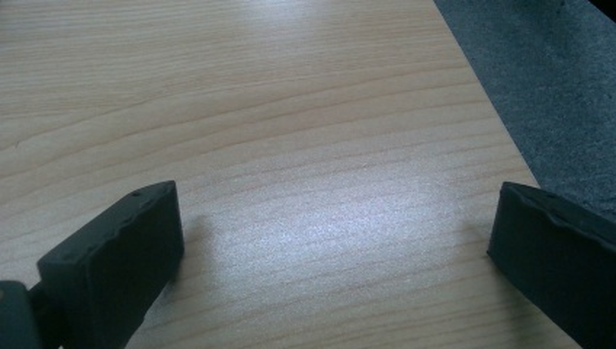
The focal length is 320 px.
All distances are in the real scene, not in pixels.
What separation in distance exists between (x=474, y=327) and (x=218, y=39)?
158mm

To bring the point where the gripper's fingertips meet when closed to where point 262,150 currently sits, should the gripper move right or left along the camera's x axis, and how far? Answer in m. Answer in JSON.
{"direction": "left", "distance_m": 0.027}

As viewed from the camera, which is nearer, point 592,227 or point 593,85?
point 592,227

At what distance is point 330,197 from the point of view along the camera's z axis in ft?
0.380

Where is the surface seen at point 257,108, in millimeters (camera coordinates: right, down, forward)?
(-21, -28, 134)

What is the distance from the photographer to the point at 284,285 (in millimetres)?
102

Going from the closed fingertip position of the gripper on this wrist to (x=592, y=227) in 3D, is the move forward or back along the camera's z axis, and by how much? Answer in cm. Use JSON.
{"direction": "back", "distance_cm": 5.1}

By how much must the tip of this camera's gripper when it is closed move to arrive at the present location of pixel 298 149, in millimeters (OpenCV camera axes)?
(-12, -16, 13)

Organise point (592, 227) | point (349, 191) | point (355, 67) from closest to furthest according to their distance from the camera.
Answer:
point (592, 227) < point (349, 191) < point (355, 67)

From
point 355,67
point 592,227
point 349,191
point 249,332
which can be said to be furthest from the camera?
point 355,67

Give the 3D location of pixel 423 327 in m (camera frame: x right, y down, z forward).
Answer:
(0.035, 0.047, 0.096)

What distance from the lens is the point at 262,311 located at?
0.098 m

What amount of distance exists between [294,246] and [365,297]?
0.028 metres

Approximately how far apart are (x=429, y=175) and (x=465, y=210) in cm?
1.8

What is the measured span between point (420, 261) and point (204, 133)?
0.095 m

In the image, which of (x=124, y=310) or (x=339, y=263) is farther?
(x=339, y=263)

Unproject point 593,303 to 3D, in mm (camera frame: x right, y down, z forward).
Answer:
(55, 25, 60)

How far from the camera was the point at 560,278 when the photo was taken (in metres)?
0.067

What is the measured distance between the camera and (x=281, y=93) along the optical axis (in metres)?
0.138

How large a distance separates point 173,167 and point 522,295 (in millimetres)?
128

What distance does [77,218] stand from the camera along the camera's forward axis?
0.370ft

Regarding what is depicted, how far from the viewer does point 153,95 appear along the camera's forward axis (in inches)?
5.44

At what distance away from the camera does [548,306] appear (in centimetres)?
7.0

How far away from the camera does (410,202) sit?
115mm

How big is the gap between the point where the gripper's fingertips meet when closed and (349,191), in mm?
8

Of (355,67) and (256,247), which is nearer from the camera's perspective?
(256,247)

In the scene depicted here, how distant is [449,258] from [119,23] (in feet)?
0.609
